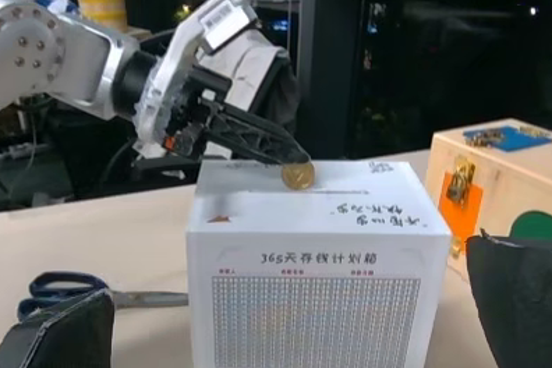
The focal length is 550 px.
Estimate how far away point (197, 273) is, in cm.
35.8
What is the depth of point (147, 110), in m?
0.361
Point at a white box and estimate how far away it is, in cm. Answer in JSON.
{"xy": [317, 282], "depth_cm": 34.9}
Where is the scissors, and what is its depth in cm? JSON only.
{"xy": [50, 289], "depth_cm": 50.4}
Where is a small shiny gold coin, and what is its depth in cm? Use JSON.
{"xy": [299, 174], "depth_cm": 39.1}
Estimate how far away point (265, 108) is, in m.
1.208
